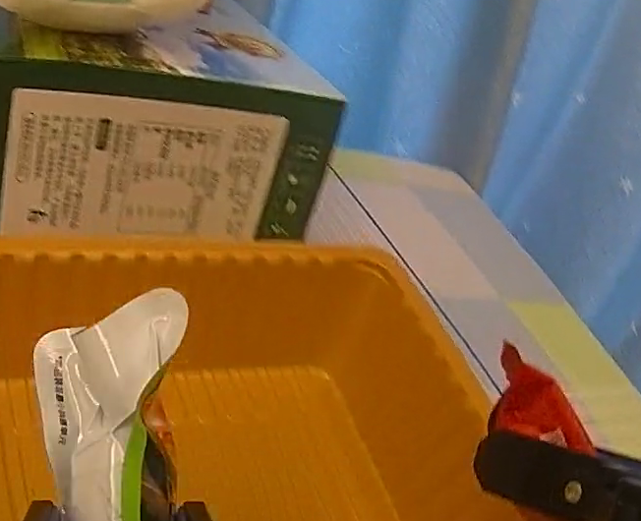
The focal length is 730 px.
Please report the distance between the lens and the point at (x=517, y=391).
20.9 centimetres.
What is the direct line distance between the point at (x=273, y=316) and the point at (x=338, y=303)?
Approximately 3.7 centimetres.
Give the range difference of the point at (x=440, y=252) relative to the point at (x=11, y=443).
30.6 centimetres behind.
